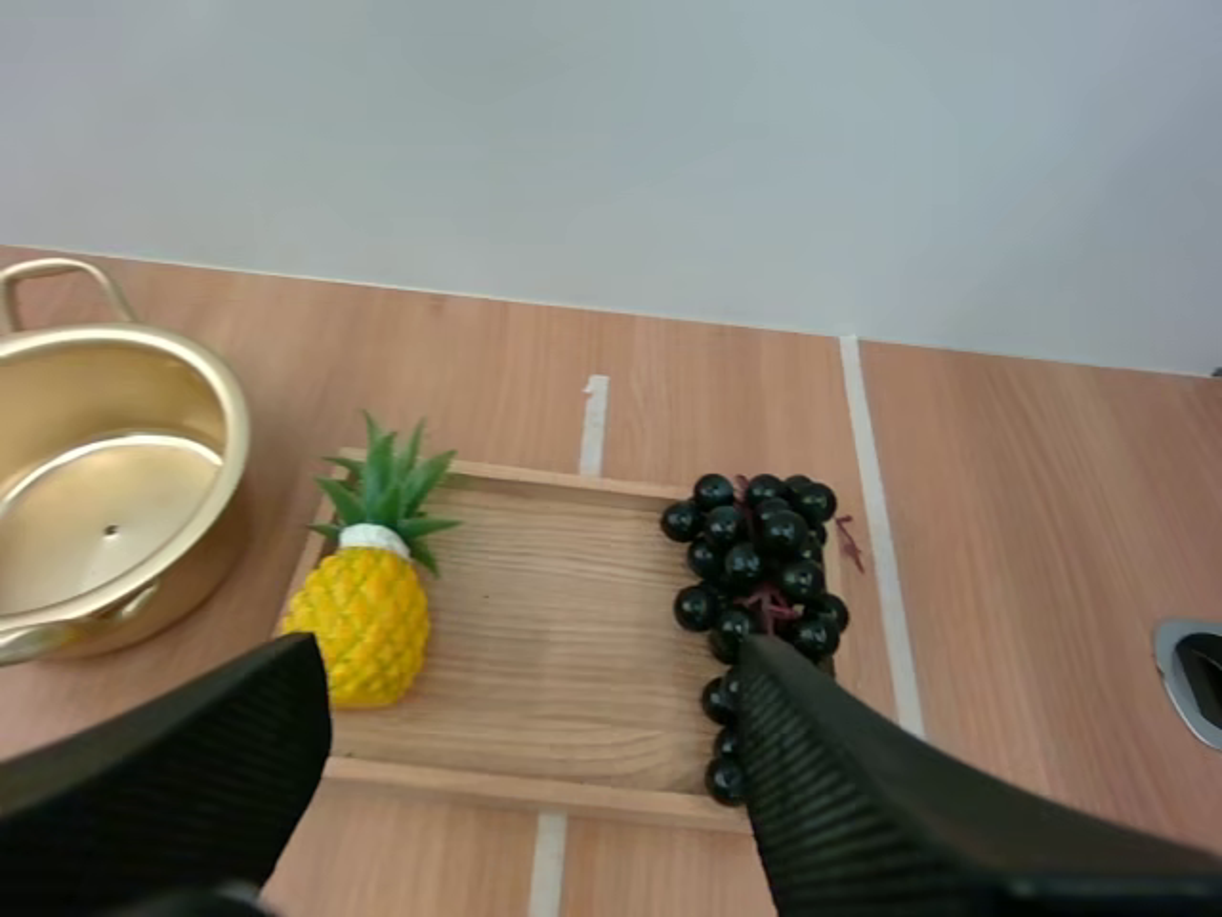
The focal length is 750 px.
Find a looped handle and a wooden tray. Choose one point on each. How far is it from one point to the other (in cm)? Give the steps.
Looped handle: pixel (48, 266), depth ≈ 35.7 cm
Wooden tray: pixel (554, 698), depth ≈ 33.7 cm
Offset across the image ≈ 31.9 cm
Depth offset = 35.7 − 33.7 = 2.0 cm
Total distance = √(offset across the image² + depth offset²) = √(31.9² + 2.0²) = 32.0 cm
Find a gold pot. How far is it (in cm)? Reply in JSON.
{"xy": [125, 425], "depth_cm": 38.5}
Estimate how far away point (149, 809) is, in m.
0.074
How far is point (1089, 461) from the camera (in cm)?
45.3
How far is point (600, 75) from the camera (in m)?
0.370
